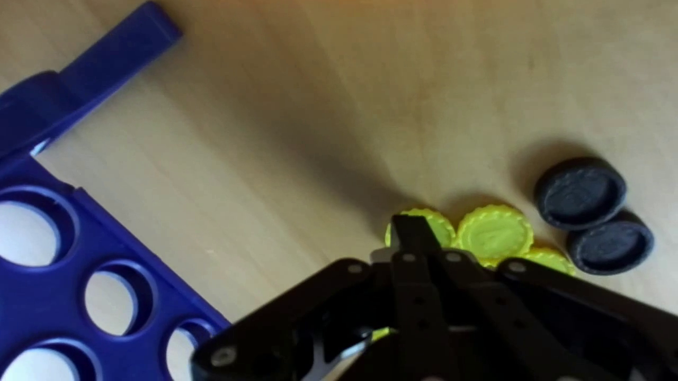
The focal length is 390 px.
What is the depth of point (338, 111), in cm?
15.2
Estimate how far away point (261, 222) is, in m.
0.191
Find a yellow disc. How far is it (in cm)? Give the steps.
Pixel: (495, 234)
Opposite edges: (466, 215), (523, 253)
Size in the image = √((523 - 466)² + (253 - 215)²) = 69 px
Real size ≈ 3.1 cm
Distance = focal length · real size / size in the image = 390 · 3.1 / 69 = 17.5 cm
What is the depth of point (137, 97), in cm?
16.2
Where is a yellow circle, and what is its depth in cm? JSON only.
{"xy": [554, 255], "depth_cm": 17.1}
